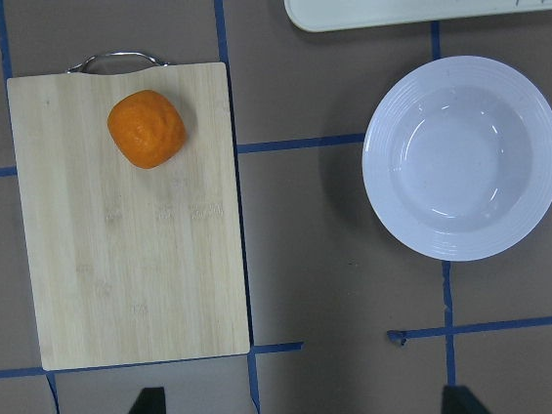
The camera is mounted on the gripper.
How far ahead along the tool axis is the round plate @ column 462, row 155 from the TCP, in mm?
377 mm

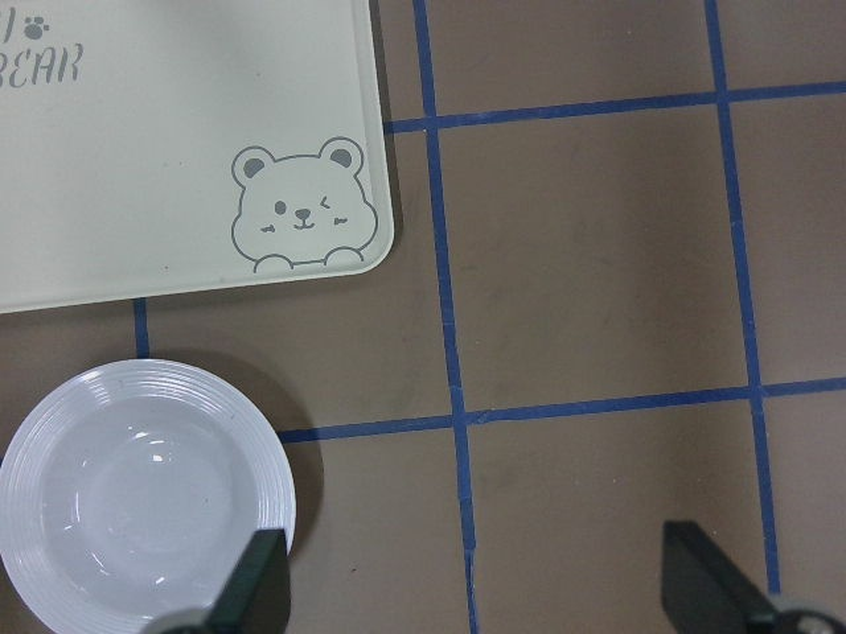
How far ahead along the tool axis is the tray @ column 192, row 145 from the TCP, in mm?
348 mm

